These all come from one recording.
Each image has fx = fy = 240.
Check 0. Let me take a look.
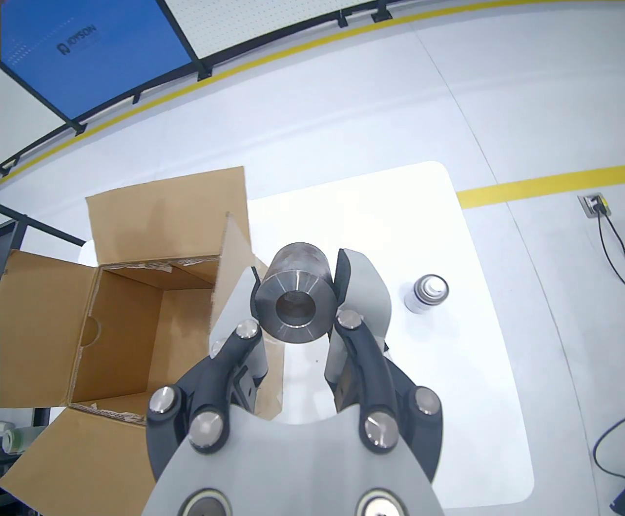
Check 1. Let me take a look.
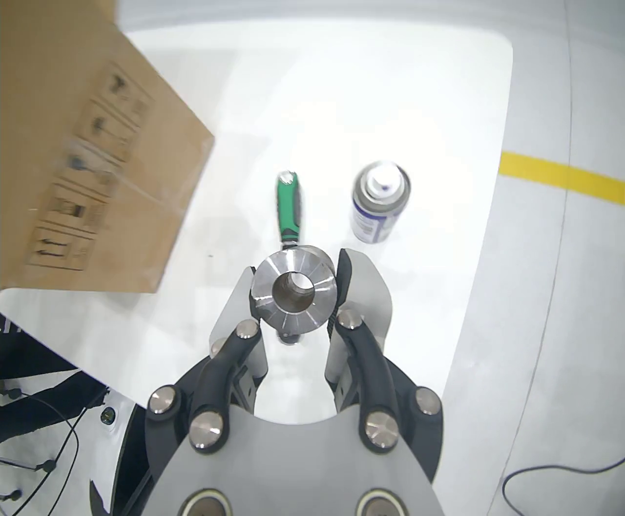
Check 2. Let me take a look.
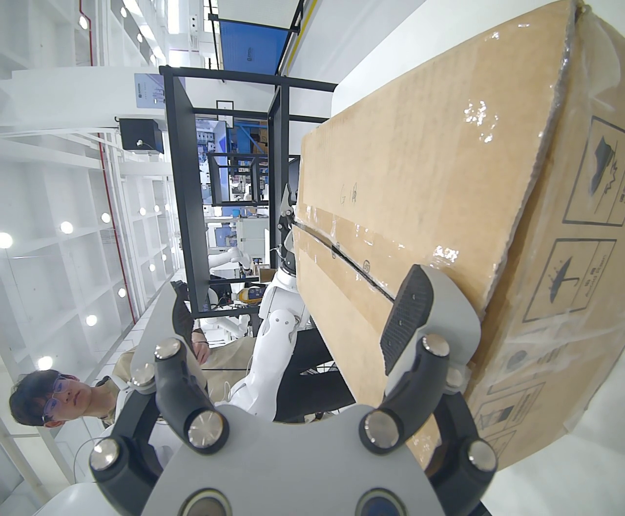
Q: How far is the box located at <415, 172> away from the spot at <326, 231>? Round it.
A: 13cm
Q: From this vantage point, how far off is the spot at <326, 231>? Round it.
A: 25cm
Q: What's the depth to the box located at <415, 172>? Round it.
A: 12cm
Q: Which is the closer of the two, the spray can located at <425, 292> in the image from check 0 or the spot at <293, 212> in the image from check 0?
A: the spray can located at <425, 292> in the image from check 0
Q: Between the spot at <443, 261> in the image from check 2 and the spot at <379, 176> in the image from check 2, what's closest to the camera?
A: the spot at <443, 261> in the image from check 2
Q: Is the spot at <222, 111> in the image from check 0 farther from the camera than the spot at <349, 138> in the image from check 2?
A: yes
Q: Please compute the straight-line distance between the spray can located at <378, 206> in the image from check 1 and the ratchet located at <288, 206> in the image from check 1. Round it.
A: 12cm
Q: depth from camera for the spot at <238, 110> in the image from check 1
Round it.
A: 33cm
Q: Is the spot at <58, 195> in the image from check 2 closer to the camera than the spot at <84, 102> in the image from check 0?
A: no
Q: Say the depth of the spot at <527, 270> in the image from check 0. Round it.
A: 88cm
